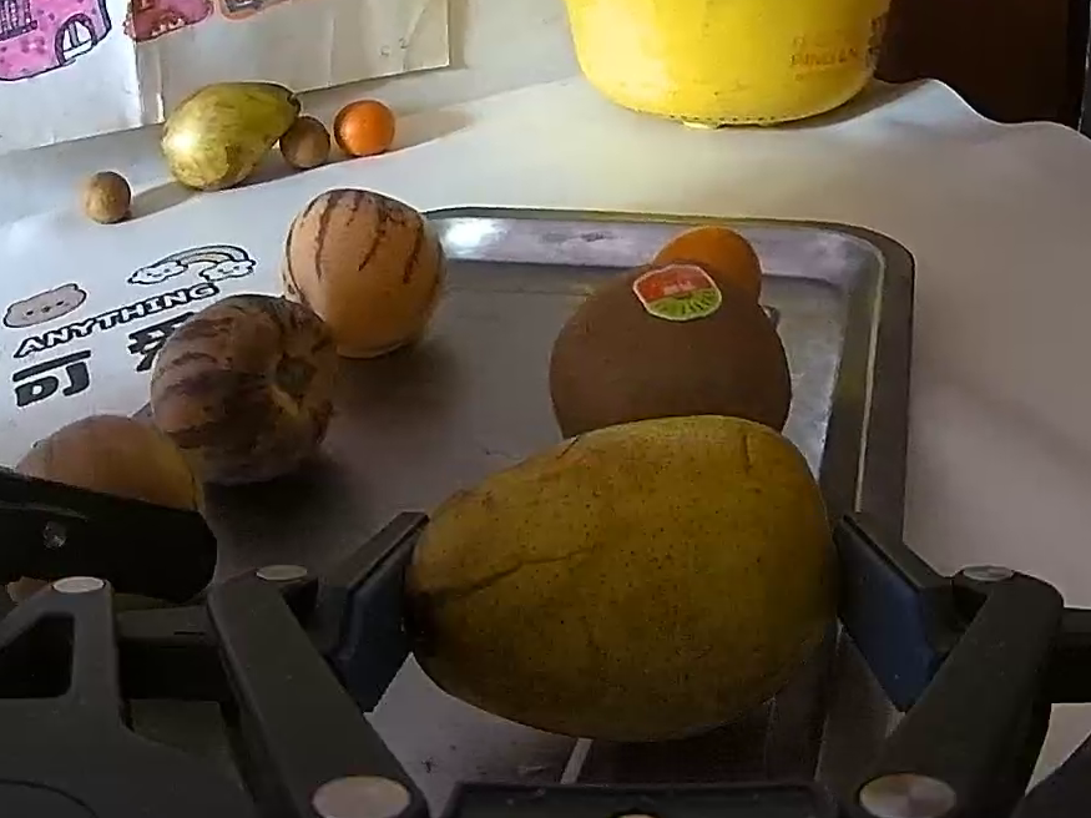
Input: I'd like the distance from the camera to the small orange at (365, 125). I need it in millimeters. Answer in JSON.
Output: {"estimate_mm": 472}
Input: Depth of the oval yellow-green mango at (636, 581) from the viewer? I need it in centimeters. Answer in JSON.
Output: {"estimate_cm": 11.3}
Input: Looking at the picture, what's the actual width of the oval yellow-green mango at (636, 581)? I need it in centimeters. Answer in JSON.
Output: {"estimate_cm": 5.7}
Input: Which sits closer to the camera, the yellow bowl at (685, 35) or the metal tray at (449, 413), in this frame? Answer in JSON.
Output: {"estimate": "metal tray"}
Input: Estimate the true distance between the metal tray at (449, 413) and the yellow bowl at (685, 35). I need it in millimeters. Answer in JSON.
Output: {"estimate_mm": 245}
